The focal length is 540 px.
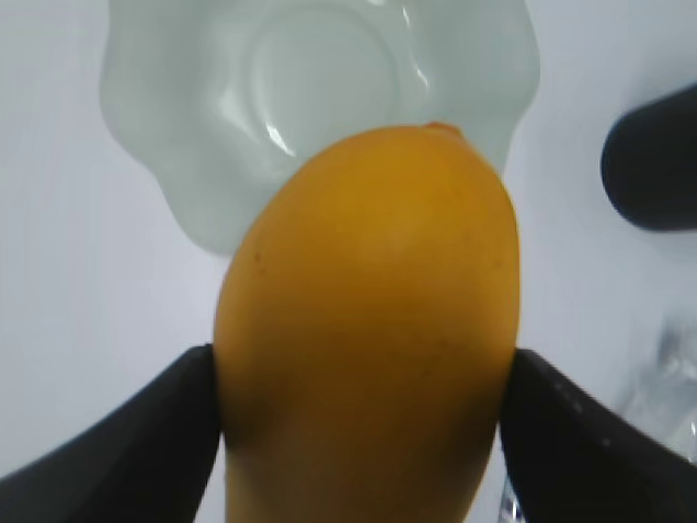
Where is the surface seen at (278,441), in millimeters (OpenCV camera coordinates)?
(-14, 35, 106)

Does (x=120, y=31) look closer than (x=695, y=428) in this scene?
Yes

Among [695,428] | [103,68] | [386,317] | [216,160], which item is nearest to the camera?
[386,317]

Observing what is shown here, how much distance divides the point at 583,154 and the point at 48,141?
0.306 metres

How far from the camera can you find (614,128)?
0.328m

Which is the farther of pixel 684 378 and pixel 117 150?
pixel 684 378

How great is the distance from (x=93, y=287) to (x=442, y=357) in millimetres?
251

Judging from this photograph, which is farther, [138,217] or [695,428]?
[695,428]

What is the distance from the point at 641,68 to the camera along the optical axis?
1.085 ft

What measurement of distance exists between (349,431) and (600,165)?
11.39 inches

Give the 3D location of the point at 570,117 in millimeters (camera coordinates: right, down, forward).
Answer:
(134, -87, 326)

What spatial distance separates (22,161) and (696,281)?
398 mm

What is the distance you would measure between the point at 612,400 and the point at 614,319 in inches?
1.92

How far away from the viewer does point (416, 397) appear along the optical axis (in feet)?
0.325

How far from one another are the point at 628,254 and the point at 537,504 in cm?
27.2

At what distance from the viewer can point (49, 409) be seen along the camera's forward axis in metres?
0.293

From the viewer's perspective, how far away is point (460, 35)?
291mm

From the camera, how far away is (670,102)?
0.949 ft

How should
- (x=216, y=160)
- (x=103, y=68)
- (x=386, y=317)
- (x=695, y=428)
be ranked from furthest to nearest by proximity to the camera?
(x=695, y=428) → (x=216, y=160) → (x=103, y=68) → (x=386, y=317)

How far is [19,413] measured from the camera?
11.48 inches

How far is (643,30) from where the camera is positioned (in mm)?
330

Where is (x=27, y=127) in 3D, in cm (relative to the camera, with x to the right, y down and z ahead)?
(-17.2, -7.2, 29.0)

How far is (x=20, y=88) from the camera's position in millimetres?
289
